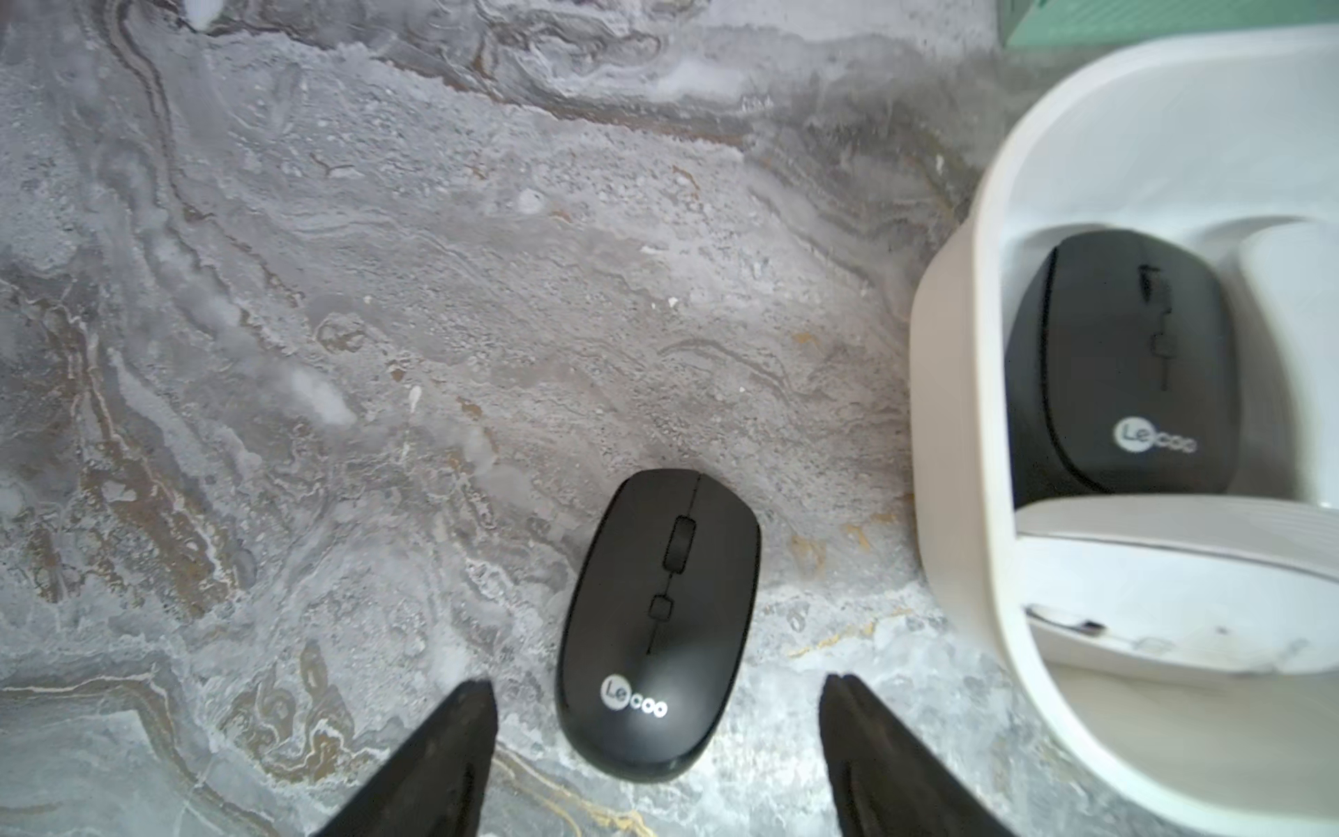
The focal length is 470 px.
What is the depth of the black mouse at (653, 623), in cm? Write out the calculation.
Physical span ≈ 5.5 cm
Edges: (571, 603), (743, 646)
Span in pixels = √((743 − 571)² + (646 − 603)²) = 177 px
Depth = focal length × physical span / span in pixels = 470 × 5.5 / 177 = 14.6 cm
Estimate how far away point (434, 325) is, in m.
0.187
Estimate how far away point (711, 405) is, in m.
0.176
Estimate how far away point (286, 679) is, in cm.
18.0
